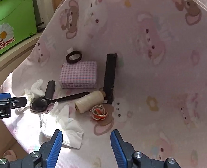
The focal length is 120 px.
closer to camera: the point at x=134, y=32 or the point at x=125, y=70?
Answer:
point at x=134, y=32
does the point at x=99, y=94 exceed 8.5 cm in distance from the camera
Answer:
Yes.
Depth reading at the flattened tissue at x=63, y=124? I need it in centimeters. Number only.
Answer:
15.4
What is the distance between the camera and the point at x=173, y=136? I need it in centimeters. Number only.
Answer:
15.8
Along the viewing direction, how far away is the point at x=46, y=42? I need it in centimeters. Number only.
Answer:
25.1
